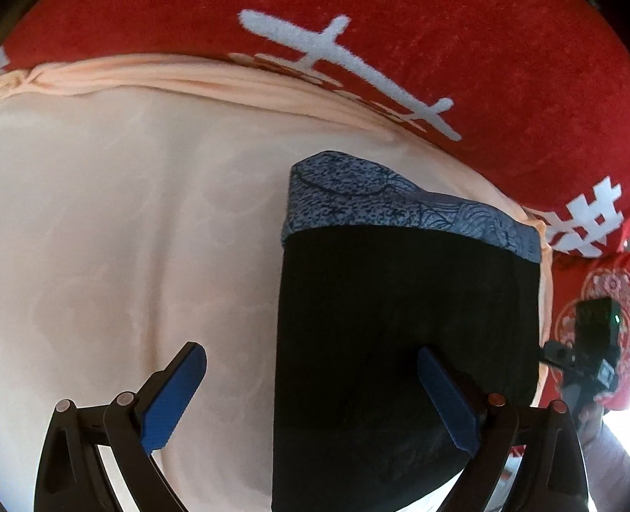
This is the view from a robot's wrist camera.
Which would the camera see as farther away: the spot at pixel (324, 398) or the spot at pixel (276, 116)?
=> the spot at pixel (276, 116)
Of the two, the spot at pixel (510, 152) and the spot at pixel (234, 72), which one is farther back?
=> the spot at pixel (510, 152)
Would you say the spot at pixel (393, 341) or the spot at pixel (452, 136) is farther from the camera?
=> the spot at pixel (452, 136)
